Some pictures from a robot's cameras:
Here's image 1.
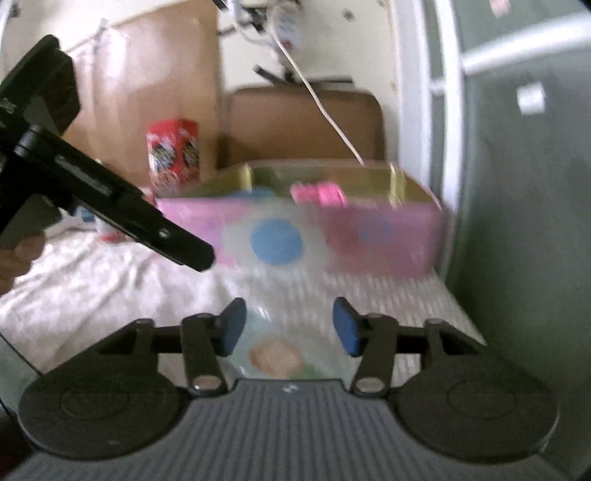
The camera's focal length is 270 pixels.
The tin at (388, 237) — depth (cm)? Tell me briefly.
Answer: It's about 24 cm away.
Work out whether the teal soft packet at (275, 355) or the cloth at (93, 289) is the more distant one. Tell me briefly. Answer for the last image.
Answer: The cloth is the farther one.
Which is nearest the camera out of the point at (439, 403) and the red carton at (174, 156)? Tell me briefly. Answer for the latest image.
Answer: The point at (439, 403), I think.
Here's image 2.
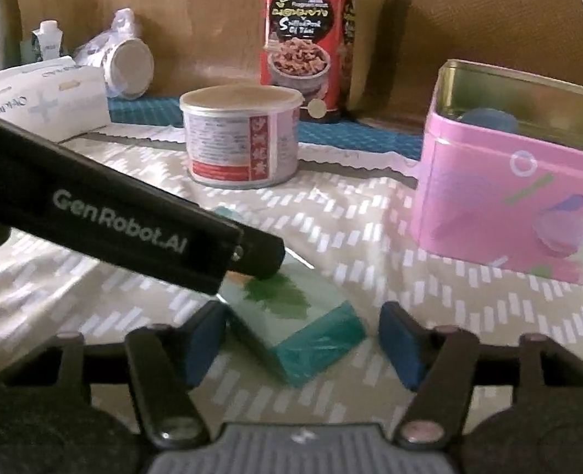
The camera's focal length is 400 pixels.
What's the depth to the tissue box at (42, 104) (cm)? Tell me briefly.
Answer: Its depth is about 32 cm.
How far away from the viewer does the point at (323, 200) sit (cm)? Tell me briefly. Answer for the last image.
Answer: Approximately 25 cm.
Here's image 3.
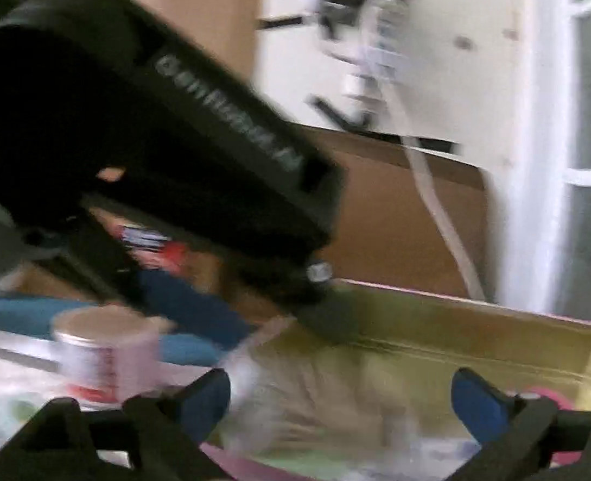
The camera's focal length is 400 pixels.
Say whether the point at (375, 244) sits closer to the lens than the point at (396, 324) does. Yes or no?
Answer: no
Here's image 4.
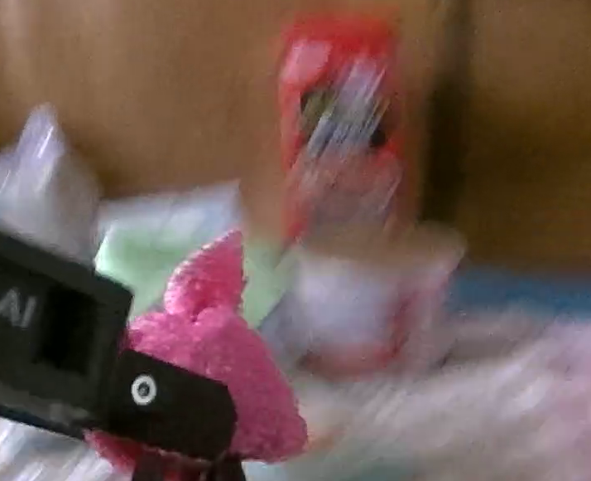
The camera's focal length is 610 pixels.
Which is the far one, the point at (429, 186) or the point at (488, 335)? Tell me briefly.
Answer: The point at (429, 186) is the more distant one.
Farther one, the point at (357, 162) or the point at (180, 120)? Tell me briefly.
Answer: The more distant is the point at (180, 120).
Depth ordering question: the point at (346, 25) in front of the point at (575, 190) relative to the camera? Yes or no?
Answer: yes
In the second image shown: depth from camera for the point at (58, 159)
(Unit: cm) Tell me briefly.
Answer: 7 cm or so.
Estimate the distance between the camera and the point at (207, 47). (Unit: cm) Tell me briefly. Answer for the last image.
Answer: Looks like 58 cm.
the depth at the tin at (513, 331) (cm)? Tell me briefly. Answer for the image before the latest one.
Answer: That's 34 cm.
